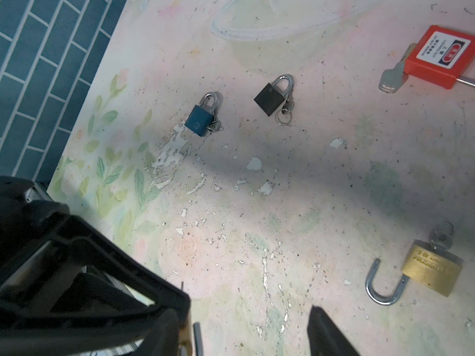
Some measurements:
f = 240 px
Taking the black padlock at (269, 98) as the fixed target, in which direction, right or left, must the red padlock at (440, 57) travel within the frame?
left
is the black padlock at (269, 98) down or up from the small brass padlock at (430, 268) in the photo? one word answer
up
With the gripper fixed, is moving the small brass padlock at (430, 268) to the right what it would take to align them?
Nope
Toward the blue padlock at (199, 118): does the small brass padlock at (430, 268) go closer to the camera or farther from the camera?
farther
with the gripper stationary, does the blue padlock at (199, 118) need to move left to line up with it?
Nope
